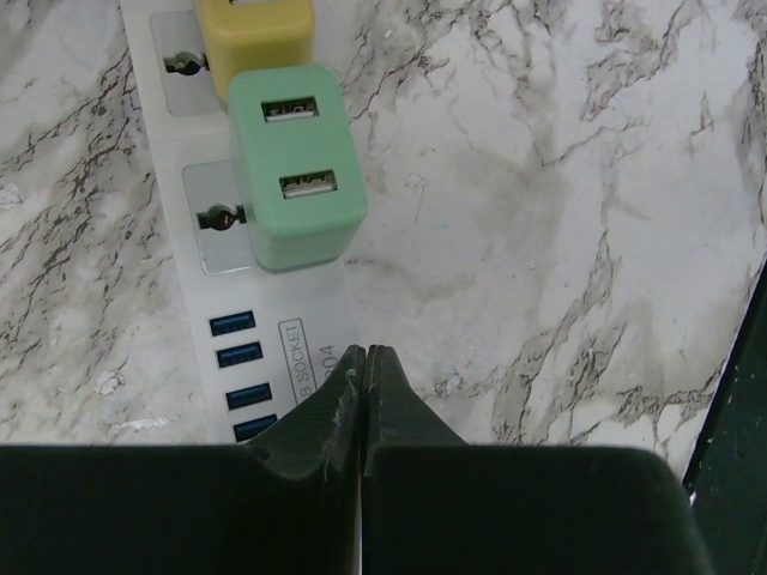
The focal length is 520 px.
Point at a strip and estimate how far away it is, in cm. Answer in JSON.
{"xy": [183, 258], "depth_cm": 15.0}
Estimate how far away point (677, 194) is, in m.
0.24
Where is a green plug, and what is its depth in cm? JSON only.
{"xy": [297, 168], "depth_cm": 11.5}
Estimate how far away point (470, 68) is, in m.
0.22
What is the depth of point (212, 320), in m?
0.15
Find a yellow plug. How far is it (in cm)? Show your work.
Position in the image: (253, 36)
Opposite edges: (205, 53), (315, 28)
Apparent size = sqrt((315 - 205)^2 + (53 - 28)^2) = 113 px
Real size ≈ 2.6 cm
Depth = focal length * real size / apparent size = 520 * 2.6 / 113 = 12.0 cm
